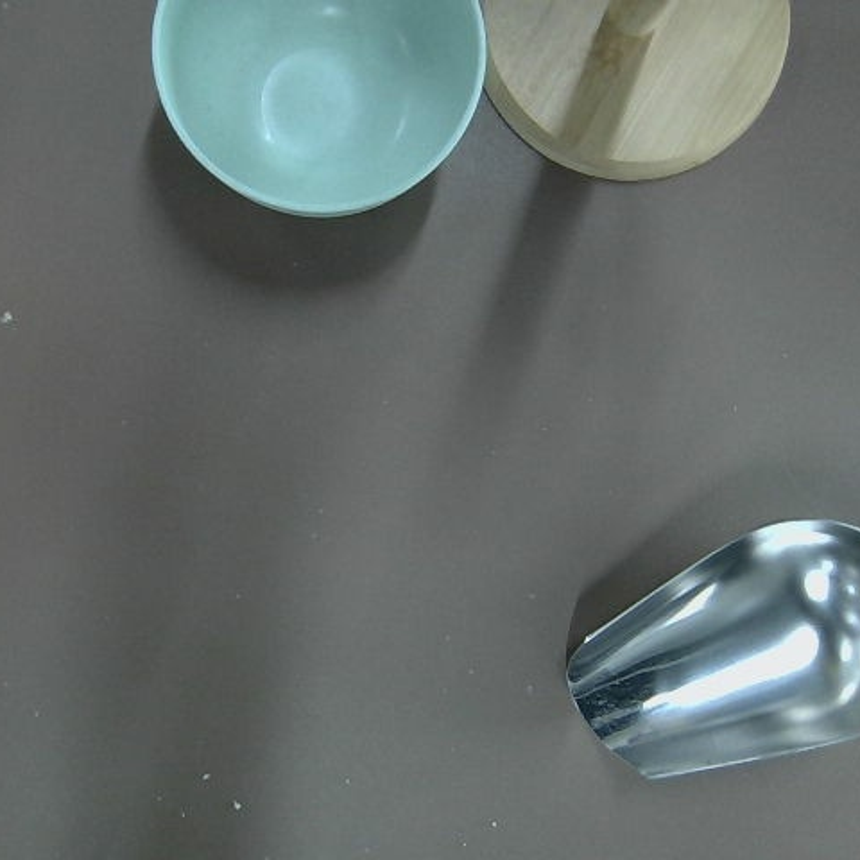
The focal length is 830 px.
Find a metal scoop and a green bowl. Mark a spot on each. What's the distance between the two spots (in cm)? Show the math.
Metal scoop: at (755, 651), depth ≈ 36.5 cm
Green bowl: at (318, 92), depth ≈ 37.9 cm
Gap across the image ≈ 31.7 cm
Depth gap = 37.9 - 36.5 = 1.4 cm
Total distance = √(gap across the image² + depth gap²) = √(31.7² + 1.4²) = 31.7 cm
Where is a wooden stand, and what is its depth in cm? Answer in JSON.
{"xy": [638, 92], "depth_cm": 38.2}
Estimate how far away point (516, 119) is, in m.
0.39
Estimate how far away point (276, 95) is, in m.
0.38
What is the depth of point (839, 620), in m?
0.36
